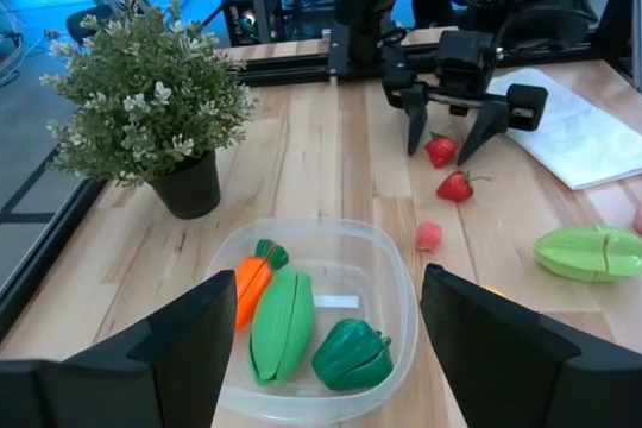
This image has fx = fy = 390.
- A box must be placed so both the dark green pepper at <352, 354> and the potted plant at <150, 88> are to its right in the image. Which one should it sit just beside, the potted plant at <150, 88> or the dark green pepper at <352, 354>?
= the potted plant
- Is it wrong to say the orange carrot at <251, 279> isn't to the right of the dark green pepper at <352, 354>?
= no
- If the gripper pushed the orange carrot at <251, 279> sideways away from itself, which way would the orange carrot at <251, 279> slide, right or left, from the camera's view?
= left
